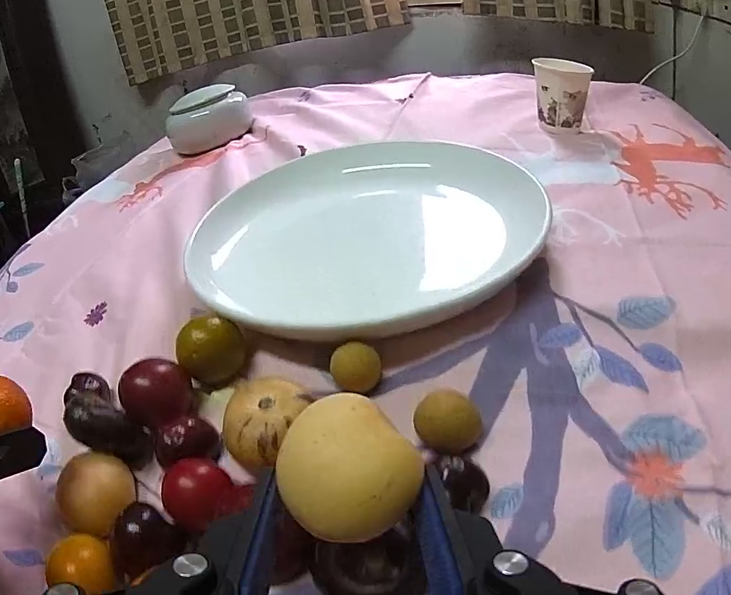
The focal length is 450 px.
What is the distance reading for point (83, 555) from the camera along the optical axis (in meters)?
0.136

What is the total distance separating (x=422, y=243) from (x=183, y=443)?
0.202 m

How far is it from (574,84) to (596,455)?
423 mm

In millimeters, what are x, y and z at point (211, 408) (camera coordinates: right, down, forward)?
(-83, 58, 225)

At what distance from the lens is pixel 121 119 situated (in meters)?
1.443

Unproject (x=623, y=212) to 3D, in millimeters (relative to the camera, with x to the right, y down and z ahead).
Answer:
(204, -75, 310)

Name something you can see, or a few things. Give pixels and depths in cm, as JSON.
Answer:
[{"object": "pale yellow fruit", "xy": [349, 467], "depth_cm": 9.6}, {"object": "green-yellow citrus", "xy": [211, 350], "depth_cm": 22.5}, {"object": "plate", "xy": [286, 321], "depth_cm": 21.9}]

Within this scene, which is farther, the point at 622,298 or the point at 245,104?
the point at 245,104

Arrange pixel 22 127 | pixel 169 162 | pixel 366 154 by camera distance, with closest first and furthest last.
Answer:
pixel 366 154 → pixel 169 162 → pixel 22 127

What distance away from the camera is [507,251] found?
0.277 meters

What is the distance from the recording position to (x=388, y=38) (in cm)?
111.2

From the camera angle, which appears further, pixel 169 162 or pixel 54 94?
pixel 54 94

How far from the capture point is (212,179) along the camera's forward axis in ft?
1.668

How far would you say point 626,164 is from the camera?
0.373 meters

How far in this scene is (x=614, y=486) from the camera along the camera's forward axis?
0.152 meters

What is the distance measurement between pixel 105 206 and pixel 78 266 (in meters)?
0.178

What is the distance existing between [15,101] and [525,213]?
5.933ft

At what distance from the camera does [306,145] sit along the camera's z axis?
0.531 m
